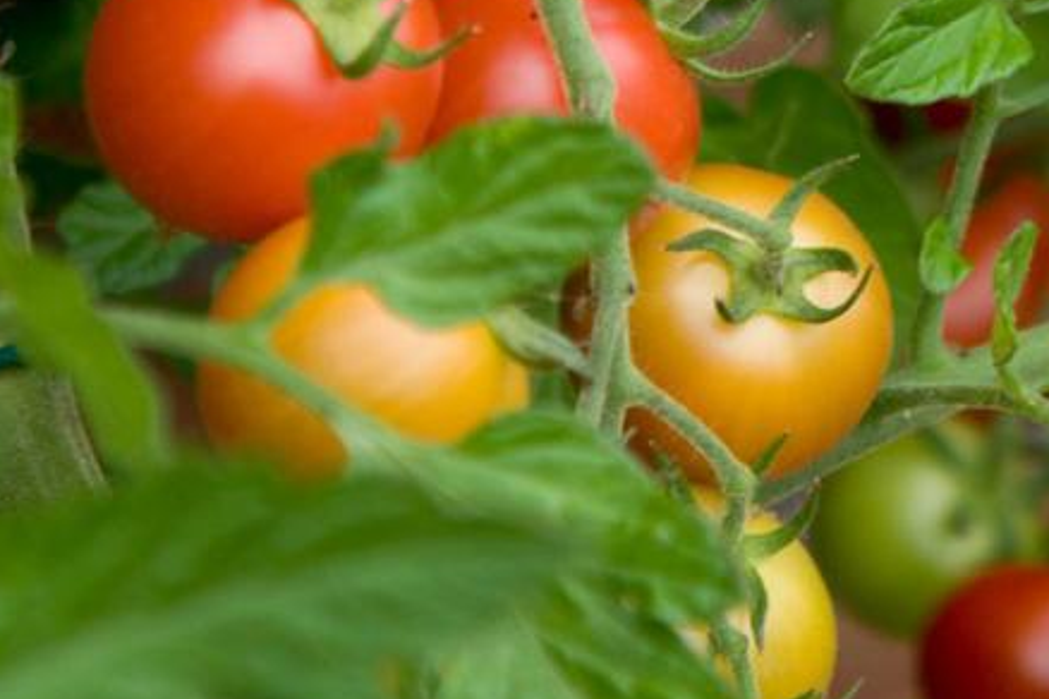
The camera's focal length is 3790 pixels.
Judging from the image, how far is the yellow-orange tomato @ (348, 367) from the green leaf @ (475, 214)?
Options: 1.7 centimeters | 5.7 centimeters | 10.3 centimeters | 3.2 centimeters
5.7 centimeters
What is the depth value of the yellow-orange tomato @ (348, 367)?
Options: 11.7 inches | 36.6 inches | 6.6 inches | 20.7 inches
20.7 inches
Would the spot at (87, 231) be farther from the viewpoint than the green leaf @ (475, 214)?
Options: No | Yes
Yes
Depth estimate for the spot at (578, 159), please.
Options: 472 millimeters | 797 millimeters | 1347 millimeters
472 millimeters
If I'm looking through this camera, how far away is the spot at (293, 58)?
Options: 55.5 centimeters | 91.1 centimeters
55.5 centimeters
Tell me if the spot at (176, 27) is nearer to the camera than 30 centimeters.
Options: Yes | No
No
